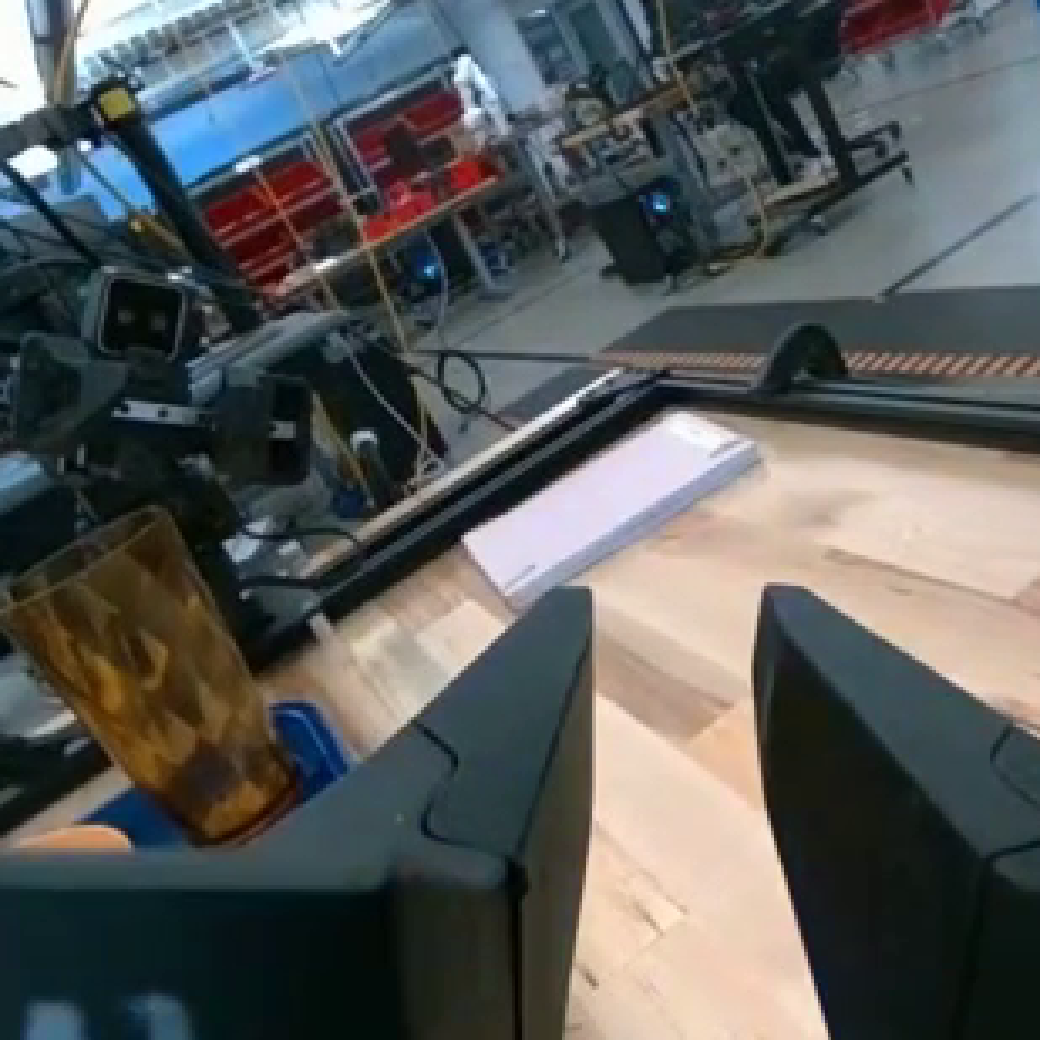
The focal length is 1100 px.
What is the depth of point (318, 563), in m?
0.851
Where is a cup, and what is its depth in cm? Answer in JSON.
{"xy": [106, 610], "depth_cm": 49.4}
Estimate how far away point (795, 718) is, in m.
0.091
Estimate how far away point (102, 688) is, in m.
0.505
